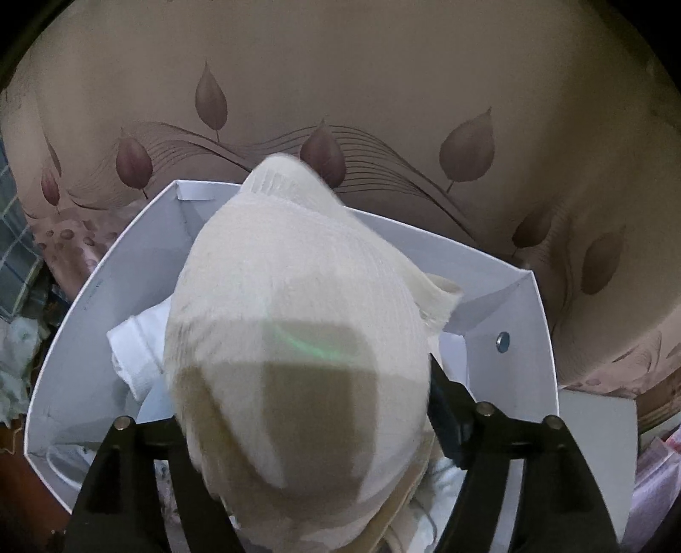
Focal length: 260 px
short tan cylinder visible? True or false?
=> False.
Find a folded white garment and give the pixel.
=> <135, 353>
